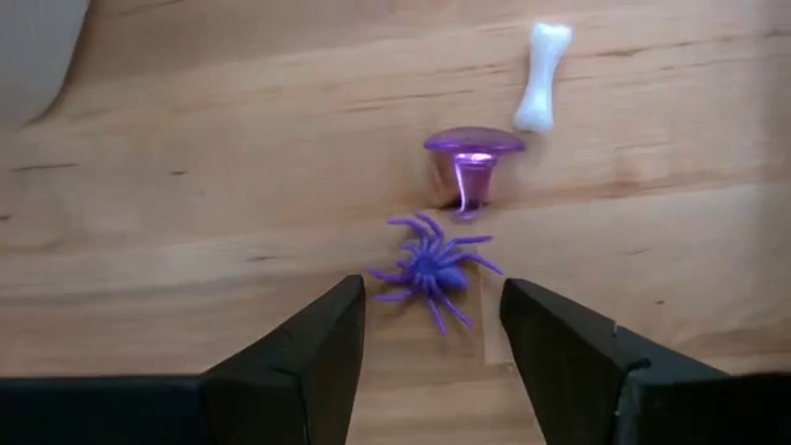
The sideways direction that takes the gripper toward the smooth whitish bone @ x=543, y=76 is right.
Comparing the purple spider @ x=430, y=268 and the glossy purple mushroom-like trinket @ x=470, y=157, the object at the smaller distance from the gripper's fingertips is the purple spider.
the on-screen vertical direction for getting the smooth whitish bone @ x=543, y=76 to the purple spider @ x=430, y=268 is down
